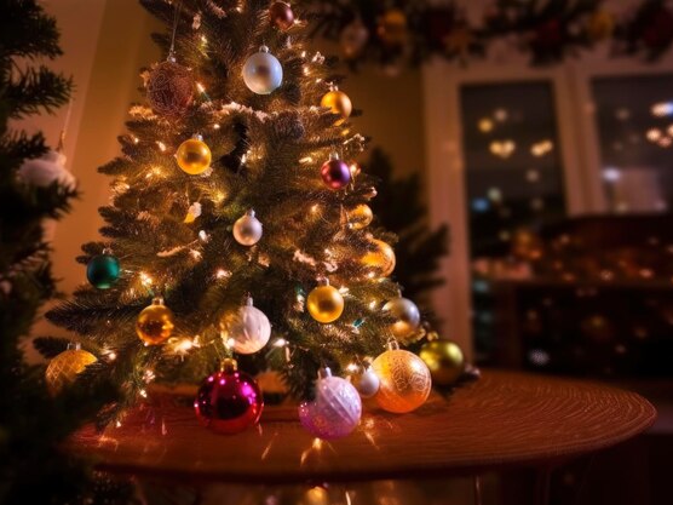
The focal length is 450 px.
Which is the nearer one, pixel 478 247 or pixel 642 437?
pixel 642 437

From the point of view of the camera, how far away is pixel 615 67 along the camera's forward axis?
2.28m

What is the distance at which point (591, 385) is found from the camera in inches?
39.6

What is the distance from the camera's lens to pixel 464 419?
756 millimetres

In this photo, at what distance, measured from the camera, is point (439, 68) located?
2314 millimetres

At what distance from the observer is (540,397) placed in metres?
0.88

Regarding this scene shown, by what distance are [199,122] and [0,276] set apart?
42 cm

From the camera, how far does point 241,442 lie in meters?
0.64

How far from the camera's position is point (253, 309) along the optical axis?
0.69 m

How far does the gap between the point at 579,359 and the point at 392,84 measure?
58.1 inches

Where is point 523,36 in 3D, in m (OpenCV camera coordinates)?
(0.90, -1.03, 2.17)

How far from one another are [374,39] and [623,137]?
134 centimetres

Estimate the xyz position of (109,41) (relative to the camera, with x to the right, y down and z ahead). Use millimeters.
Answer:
(-541, -502, 1087)

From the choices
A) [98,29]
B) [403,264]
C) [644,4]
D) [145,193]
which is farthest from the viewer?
[644,4]

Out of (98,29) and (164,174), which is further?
(98,29)

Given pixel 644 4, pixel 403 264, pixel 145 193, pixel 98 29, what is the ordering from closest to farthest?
pixel 145 193, pixel 98 29, pixel 403 264, pixel 644 4

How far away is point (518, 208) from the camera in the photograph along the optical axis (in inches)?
89.4

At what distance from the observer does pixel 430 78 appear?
229 centimetres

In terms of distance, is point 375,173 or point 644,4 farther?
point 644,4

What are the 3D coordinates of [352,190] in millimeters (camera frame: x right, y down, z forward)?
(31, -115, 848)

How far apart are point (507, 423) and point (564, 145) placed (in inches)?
77.2

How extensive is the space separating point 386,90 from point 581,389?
166 centimetres

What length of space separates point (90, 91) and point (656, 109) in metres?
2.53
